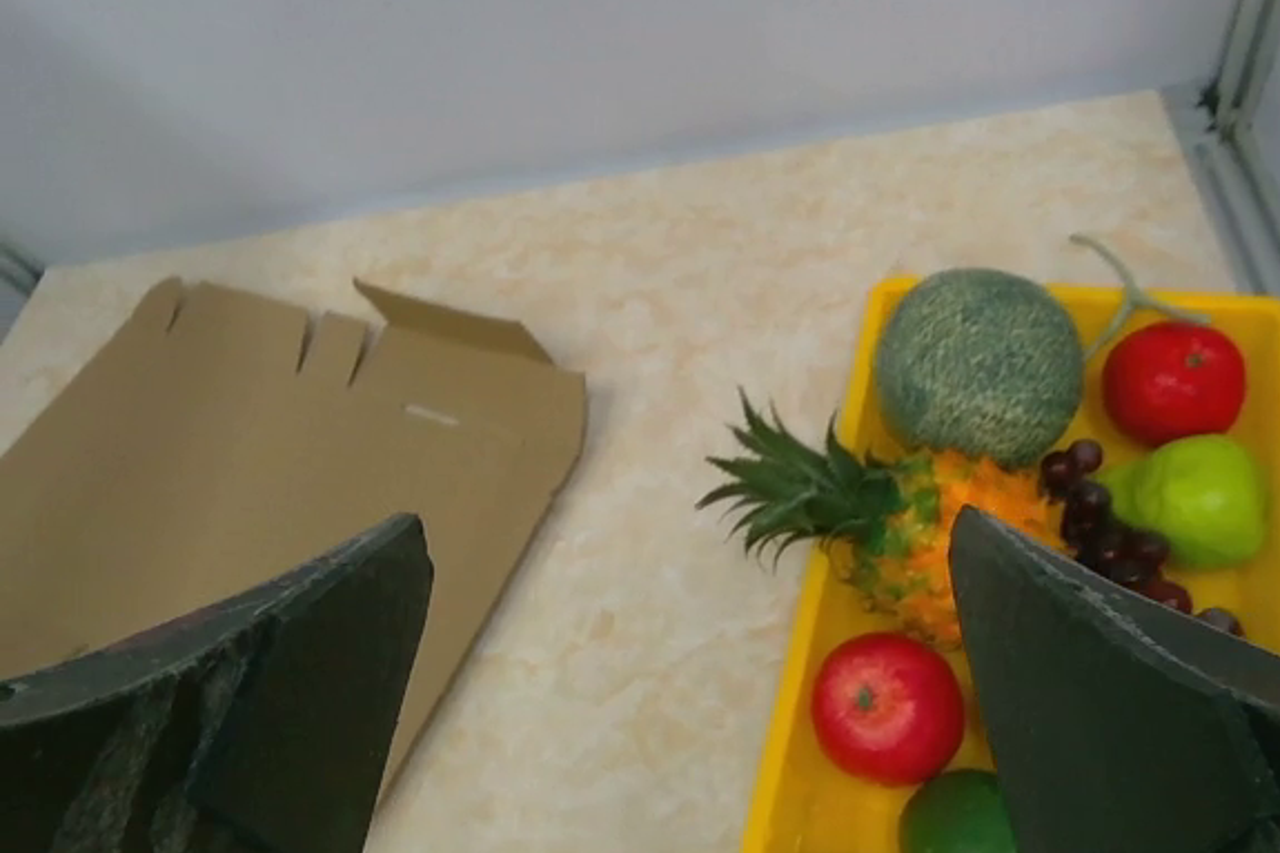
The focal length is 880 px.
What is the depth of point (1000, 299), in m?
0.467
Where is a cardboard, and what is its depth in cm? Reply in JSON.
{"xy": [239, 430], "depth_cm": 71.9}
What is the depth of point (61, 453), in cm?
75.3
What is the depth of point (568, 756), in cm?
51.1
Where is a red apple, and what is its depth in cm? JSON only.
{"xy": [887, 702], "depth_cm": 41.7}
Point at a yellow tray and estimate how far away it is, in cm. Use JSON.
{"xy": [818, 842], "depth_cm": 44.7}
